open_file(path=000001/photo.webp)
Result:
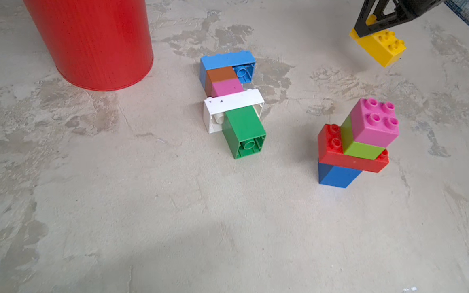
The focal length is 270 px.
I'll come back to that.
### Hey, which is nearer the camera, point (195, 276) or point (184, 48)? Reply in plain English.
Between point (184, 48) and point (195, 276), the nearer to the camera turns out to be point (195, 276).

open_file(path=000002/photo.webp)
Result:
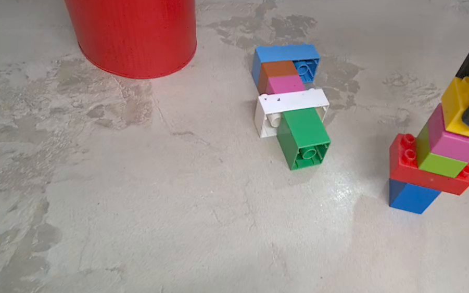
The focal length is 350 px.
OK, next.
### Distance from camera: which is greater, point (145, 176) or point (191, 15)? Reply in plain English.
Ranking point (145, 176) and point (191, 15) by depth, the farther comes out as point (191, 15).

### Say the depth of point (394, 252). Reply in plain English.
From the viewpoint of this photo, point (394, 252) is 267 mm away.

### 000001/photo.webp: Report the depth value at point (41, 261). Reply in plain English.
Point (41, 261) has a depth from the camera of 228 mm.

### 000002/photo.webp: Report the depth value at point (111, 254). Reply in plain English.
The estimated depth of point (111, 254) from the camera is 263 mm.

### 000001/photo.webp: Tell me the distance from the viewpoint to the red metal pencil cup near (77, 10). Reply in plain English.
The range from the camera to the red metal pencil cup near (77, 10) is 257 mm.

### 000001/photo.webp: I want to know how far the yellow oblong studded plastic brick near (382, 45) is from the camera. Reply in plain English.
In camera coordinates, the yellow oblong studded plastic brick near (382, 45) has a depth of 348 mm.

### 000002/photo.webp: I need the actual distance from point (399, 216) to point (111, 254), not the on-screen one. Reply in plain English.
The distance separating point (399, 216) and point (111, 254) is roughly 230 mm.

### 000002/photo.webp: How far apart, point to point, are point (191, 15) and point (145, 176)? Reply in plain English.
Between point (191, 15) and point (145, 176), the distance is 148 mm.

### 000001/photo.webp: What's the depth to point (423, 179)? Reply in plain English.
Measured from the camera, point (423, 179) is 314 mm away.

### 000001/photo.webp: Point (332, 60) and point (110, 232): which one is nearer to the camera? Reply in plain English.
Checking point (332, 60) against point (110, 232), the one with less depth is point (110, 232).

